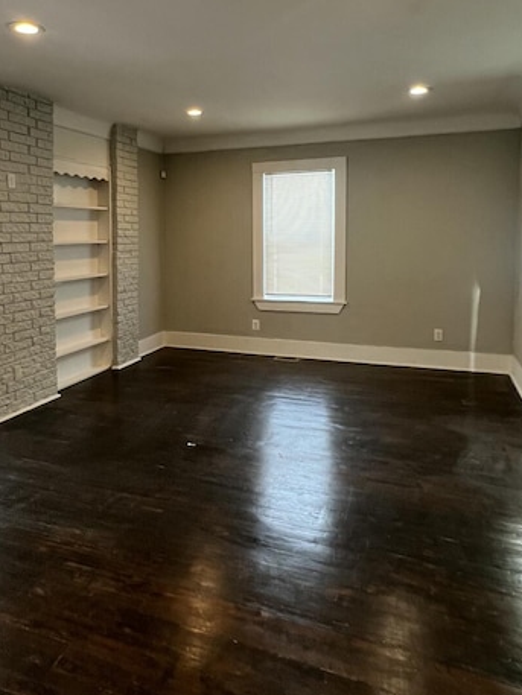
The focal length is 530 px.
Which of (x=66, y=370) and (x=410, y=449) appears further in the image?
(x=66, y=370)

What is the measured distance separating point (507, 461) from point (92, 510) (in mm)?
2618

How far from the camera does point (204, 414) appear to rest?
14.8 feet

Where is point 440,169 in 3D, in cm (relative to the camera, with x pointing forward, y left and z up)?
(568, -190, 195)

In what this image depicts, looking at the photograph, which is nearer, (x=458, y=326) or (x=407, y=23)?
(x=407, y=23)

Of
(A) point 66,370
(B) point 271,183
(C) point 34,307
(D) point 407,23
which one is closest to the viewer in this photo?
(D) point 407,23

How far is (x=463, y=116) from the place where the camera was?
539 cm

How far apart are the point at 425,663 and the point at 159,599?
1003mm

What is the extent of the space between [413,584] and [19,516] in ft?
6.39

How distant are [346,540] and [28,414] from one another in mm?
2834

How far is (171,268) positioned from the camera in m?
6.83

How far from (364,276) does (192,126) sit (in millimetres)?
2589

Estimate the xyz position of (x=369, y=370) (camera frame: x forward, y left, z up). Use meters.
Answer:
(6.02, -1.14, -0.19)

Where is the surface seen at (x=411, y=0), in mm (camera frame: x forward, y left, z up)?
(2494, -745, 1736)

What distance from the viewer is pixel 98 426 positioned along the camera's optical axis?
163 inches

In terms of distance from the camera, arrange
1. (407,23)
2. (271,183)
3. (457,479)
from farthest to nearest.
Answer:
(271,183)
(457,479)
(407,23)

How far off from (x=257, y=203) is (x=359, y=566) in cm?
460

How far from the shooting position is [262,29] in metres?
2.78

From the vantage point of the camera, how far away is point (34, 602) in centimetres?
222

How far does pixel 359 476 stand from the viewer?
136 inches

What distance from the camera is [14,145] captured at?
12.8 feet

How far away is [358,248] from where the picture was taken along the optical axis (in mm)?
6103

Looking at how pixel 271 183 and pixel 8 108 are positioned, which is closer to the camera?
pixel 8 108
